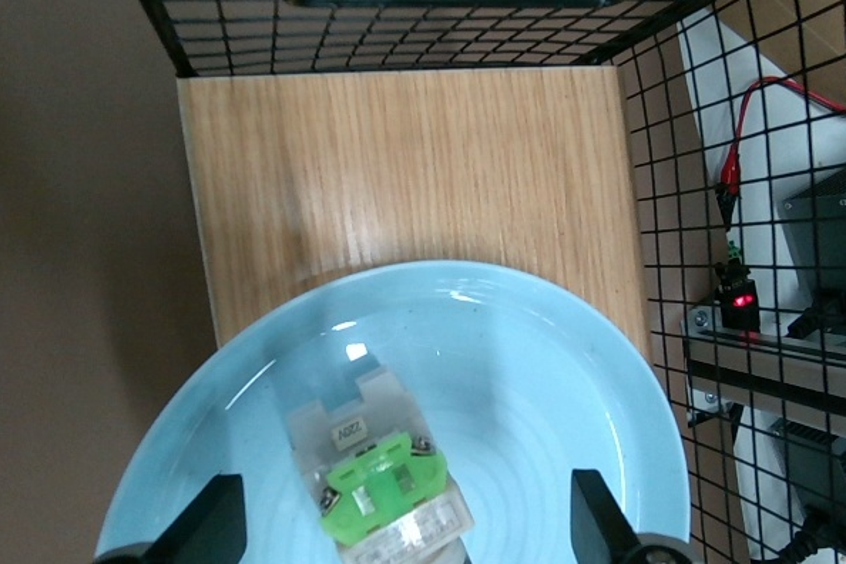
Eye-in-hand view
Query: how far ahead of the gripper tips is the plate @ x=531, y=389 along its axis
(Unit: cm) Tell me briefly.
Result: 3 centimeters.
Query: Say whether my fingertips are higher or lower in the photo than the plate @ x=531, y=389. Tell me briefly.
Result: The fingertips are lower in the photo.
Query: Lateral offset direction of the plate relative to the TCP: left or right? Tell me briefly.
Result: Right, I think.
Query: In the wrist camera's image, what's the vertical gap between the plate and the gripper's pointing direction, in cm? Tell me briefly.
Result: Just 2 centimeters up.
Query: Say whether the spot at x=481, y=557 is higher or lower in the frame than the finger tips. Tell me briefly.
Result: In the frame, the spot at x=481, y=557 appears lower than the finger tips.
